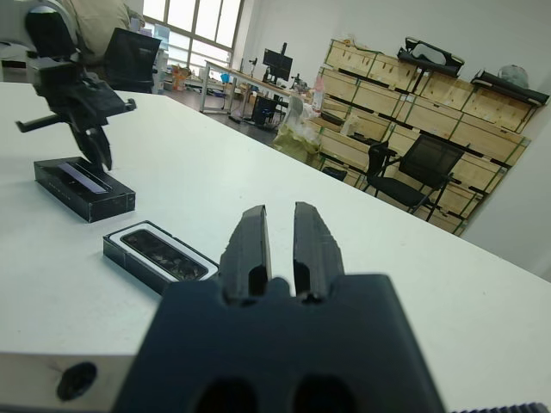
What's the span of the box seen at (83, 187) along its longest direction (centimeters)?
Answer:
11.4 centimeters
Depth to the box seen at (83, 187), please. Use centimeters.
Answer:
28.1 centimeters
